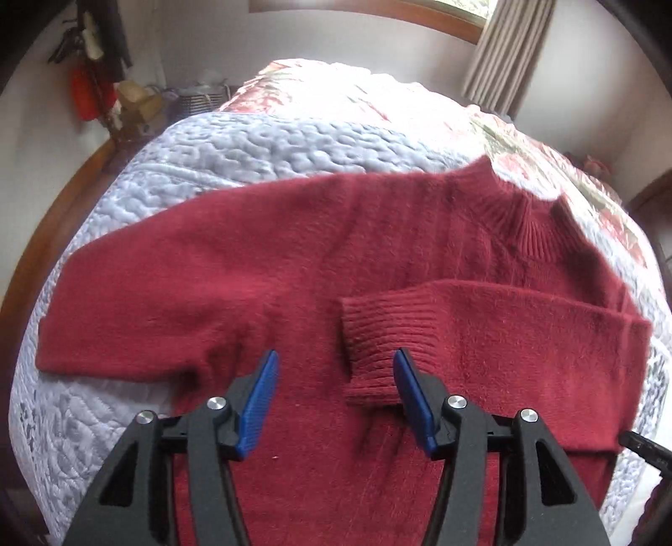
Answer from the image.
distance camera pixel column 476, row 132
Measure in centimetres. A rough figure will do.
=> Depth: 70 cm.
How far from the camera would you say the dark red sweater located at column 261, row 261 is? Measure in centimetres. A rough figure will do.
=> I'd estimate 19 cm.
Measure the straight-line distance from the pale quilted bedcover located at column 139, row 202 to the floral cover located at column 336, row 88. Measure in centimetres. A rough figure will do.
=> Roughly 82 cm in a straight line.
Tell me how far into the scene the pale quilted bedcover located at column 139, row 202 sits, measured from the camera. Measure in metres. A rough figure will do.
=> Somewhere near 0.20 m.
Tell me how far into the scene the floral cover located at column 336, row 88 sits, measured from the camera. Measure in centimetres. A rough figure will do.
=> It's roughly 71 cm from the lens.
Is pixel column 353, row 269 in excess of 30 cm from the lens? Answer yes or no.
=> no
